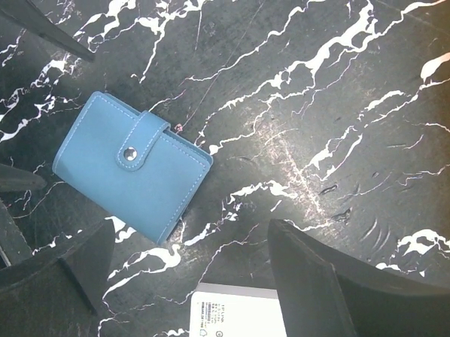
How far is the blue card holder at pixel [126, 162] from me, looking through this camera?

234 mm from the camera.

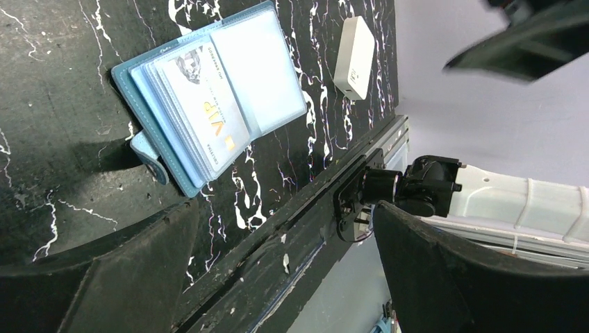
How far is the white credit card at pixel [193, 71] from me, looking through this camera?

212 mm from the camera.

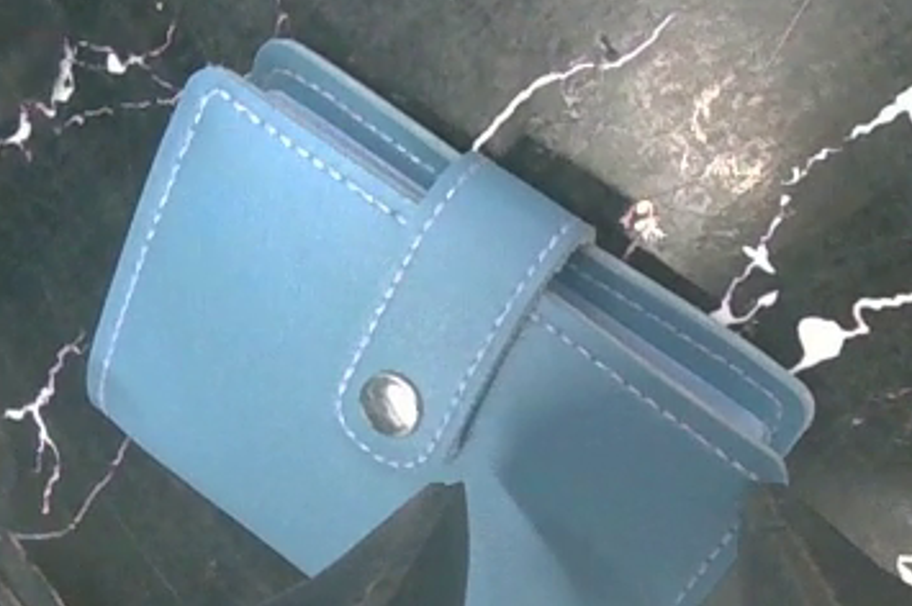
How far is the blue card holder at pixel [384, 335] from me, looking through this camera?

161 mm from the camera.

